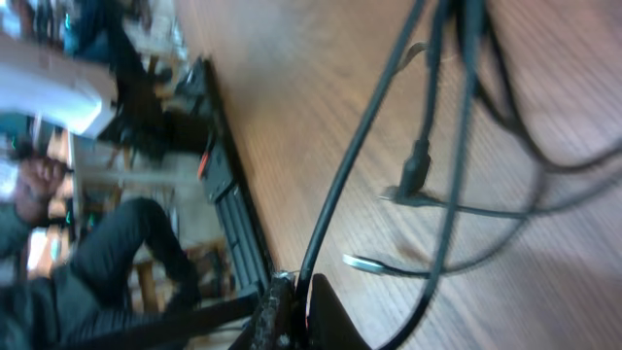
depth to the surface at <256, 290> - 392 millimeters
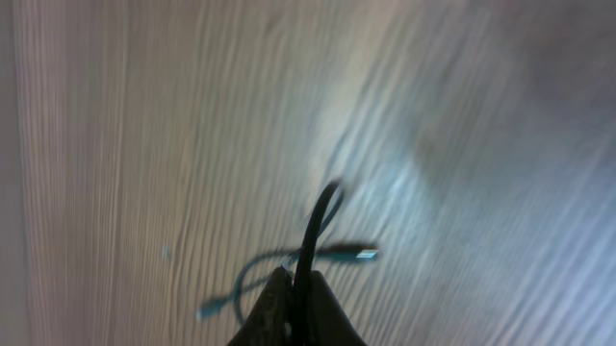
depth to the surface at <98, 203> - 354 millimeters
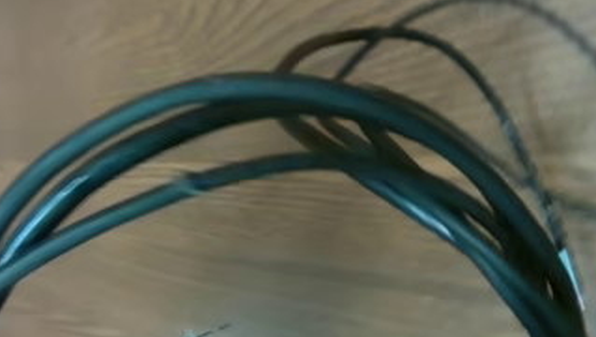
depth to the surface at <45, 287> - 698 millimeters
